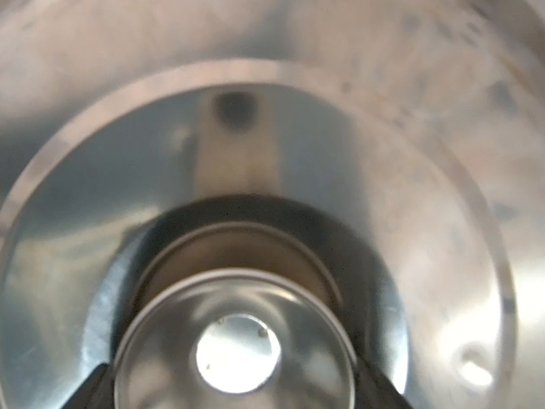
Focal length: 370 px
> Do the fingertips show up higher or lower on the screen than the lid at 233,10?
lower
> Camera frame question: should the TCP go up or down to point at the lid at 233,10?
up
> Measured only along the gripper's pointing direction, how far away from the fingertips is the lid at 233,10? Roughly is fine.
45 millimeters
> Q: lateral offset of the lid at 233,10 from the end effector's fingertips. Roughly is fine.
2 millimeters left
